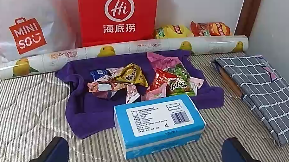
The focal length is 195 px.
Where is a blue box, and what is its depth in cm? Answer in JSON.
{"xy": [160, 124], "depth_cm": 33.7}
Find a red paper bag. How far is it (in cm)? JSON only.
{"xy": [119, 5], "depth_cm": 50.6}
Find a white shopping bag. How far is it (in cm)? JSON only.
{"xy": [22, 14], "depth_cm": 39.9}
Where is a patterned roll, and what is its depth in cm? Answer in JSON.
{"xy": [123, 52], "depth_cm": 54.4}
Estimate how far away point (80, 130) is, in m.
0.361
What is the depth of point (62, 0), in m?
0.543
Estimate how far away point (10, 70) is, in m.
0.450
